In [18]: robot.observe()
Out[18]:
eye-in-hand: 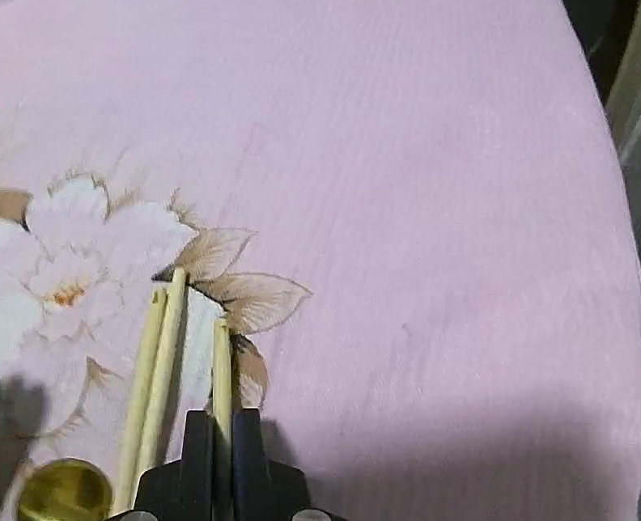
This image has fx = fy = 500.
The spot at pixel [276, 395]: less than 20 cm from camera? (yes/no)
yes
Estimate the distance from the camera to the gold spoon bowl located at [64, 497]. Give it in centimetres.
11 cm
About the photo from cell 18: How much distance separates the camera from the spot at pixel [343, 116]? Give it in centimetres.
18 cm
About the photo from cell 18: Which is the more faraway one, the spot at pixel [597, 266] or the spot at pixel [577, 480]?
the spot at pixel [597, 266]
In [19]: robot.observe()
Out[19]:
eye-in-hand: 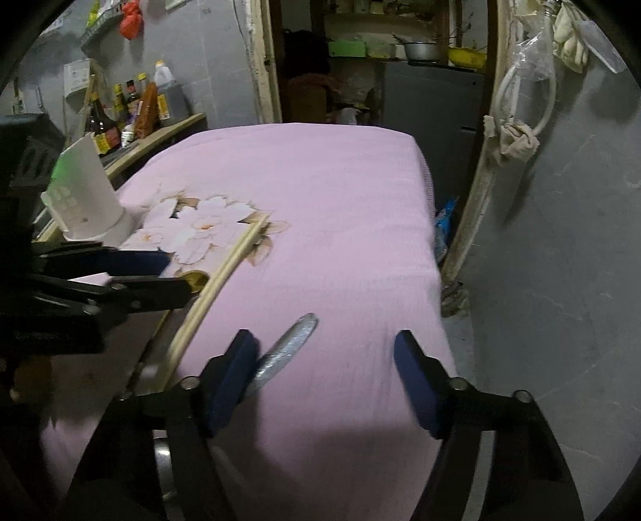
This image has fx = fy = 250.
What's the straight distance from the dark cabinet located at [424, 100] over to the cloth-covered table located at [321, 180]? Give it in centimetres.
89 cm
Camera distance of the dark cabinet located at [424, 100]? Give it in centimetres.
76 cm
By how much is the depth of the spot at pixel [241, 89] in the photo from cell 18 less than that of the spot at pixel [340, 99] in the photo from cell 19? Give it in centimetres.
122 cm
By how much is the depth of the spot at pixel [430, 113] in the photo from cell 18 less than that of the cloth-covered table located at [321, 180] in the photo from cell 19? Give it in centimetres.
6 cm
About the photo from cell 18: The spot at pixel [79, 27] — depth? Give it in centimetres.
23 cm
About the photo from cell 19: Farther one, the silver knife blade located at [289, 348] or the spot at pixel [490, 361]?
the spot at pixel [490, 361]
